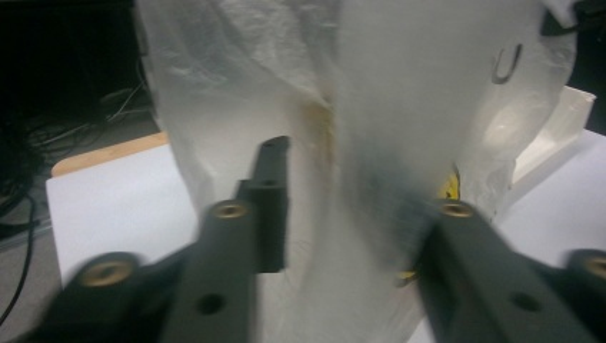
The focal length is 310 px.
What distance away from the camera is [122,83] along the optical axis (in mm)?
1902

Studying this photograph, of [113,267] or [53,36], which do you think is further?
[53,36]

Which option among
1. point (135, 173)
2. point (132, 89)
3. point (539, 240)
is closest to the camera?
point (539, 240)

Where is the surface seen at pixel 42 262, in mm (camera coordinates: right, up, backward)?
(-893, -310, -1053)

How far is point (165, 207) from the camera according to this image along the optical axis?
36.9cm

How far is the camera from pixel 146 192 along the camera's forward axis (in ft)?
1.275

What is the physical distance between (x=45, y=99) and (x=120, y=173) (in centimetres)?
153.8

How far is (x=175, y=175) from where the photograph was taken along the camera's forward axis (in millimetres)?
416

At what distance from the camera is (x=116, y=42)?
5.690ft

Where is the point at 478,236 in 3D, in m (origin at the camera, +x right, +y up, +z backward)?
(0.038, -0.014, -0.067)

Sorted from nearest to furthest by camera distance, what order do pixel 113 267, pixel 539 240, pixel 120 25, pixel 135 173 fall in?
pixel 113 267, pixel 539 240, pixel 135 173, pixel 120 25

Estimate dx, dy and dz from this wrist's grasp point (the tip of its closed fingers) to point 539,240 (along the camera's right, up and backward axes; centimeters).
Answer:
(27.3, -8.6, -25.3)

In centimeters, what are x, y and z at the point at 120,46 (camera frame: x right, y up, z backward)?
(-103.6, 71.3, -174.9)

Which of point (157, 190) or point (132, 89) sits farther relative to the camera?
point (132, 89)

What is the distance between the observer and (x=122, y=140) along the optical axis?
1.619 meters

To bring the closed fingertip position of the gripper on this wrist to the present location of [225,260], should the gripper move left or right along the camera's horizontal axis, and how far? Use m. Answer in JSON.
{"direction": "left", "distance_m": 0.020}

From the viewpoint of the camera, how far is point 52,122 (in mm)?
1610

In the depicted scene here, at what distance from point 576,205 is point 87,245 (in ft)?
1.976

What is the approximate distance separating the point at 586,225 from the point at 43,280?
1.378 m

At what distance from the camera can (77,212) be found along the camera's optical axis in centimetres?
35.6

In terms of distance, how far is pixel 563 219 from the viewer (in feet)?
1.284

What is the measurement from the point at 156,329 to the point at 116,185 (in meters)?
0.395

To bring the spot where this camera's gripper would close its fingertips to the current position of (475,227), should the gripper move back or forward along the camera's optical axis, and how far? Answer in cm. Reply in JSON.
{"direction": "back", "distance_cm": 3.7}

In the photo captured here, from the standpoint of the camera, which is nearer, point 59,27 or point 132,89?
point 59,27

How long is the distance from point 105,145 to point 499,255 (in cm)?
185.1

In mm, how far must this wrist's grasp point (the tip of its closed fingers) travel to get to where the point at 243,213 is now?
40

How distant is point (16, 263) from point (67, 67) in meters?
0.822
